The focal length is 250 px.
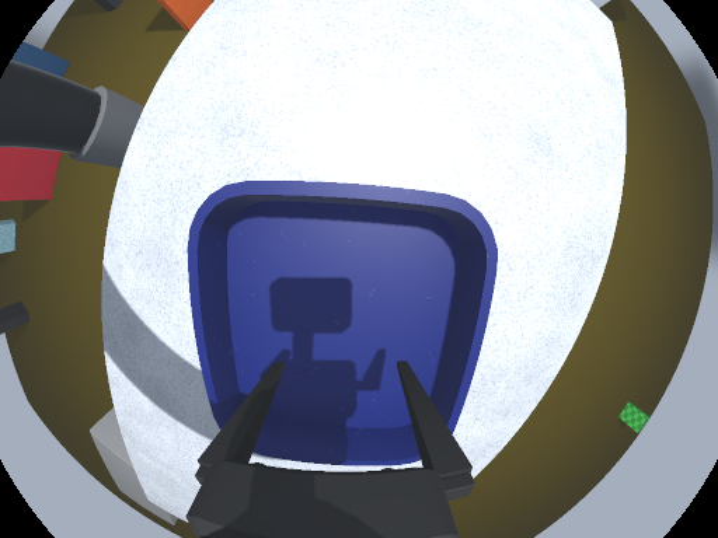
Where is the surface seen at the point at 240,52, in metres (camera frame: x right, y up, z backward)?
(-0.102, 0.187, -0.144)

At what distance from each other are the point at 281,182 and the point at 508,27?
0.28 m

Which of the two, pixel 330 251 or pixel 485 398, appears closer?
pixel 330 251

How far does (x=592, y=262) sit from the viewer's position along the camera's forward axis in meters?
0.19

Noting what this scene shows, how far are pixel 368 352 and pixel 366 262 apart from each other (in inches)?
2.75

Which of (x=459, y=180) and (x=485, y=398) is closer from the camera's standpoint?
(x=459, y=180)

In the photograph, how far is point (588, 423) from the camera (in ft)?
3.42

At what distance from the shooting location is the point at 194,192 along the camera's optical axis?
16.5 centimetres

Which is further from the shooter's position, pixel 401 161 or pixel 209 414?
pixel 209 414

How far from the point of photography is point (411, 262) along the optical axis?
0.18 m

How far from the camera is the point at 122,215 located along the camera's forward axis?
0.16 m

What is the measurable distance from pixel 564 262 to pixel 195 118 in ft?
1.16

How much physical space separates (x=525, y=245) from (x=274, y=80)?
245 millimetres

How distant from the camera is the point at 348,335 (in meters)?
0.18

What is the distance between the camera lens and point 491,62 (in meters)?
0.15

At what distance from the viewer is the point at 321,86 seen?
0.508 ft

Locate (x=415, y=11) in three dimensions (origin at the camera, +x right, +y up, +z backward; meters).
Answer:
(0.052, 0.234, -0.140)
